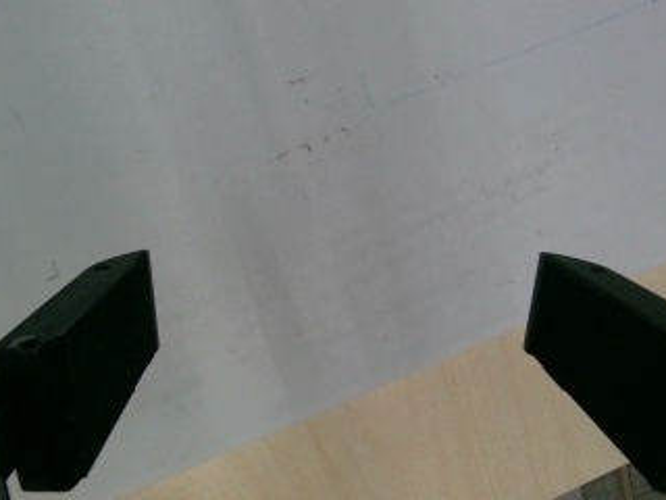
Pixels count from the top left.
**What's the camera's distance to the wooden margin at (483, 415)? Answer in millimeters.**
around 244 millimeters

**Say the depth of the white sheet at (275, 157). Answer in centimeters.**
around 19.2 centimeters

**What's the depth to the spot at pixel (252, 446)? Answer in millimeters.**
around 215 millimeters

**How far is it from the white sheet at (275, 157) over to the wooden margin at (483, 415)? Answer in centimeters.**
around 17.1 centimeters

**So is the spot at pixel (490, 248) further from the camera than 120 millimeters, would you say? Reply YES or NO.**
YES

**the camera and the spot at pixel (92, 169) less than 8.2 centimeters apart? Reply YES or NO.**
NO

